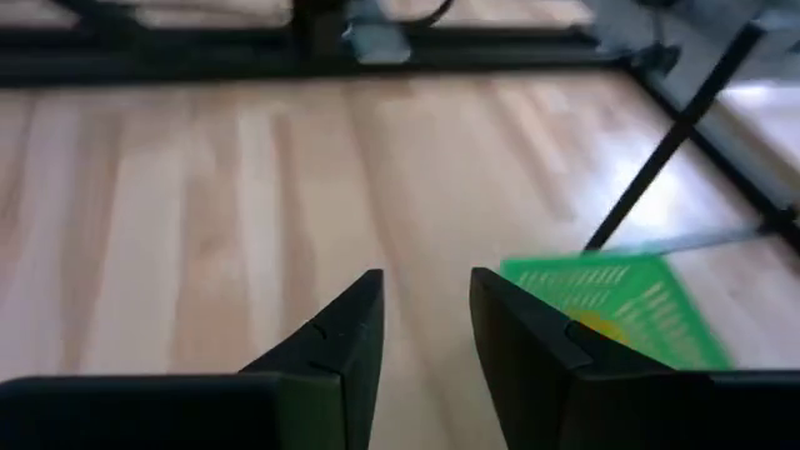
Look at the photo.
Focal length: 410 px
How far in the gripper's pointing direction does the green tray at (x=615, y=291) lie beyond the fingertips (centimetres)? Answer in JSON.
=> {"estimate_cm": 14}
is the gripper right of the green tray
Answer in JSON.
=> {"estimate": false}
